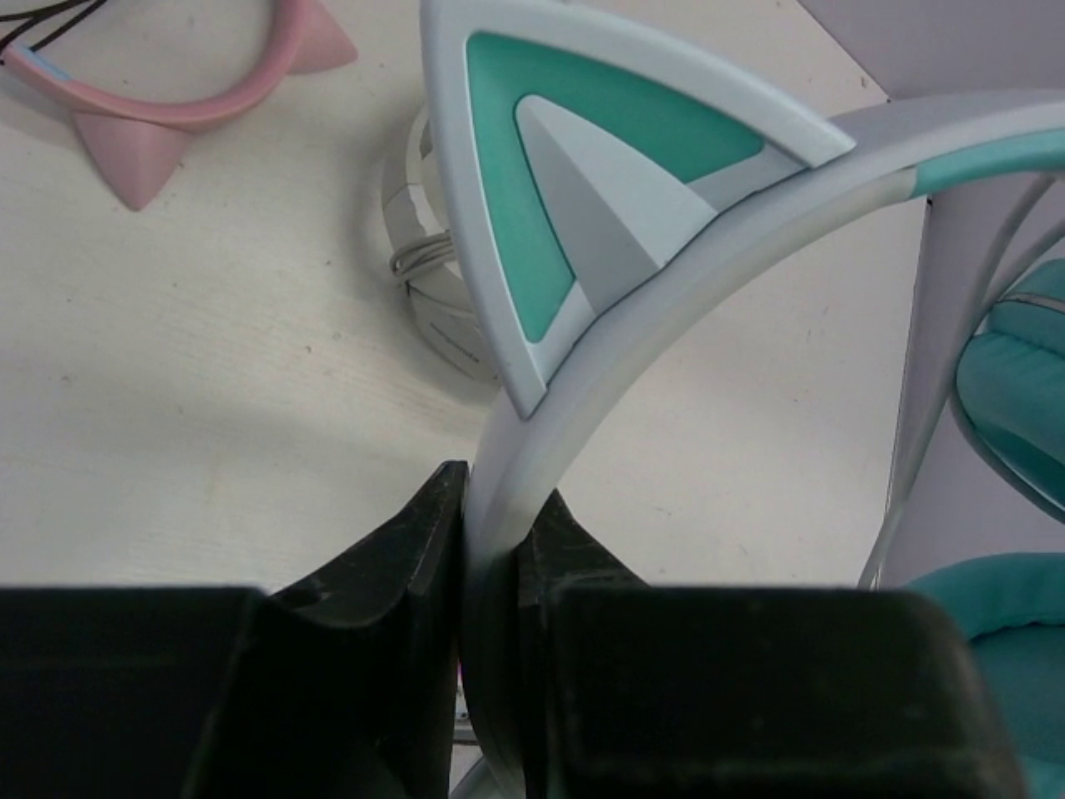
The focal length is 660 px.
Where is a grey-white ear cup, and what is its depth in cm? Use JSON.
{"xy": [423, 265], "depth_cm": 36.7}
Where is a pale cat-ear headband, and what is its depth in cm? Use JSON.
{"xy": [135, 140], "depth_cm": 32.9}
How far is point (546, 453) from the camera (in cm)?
9.0
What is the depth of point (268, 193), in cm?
38.7
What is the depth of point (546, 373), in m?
0.09
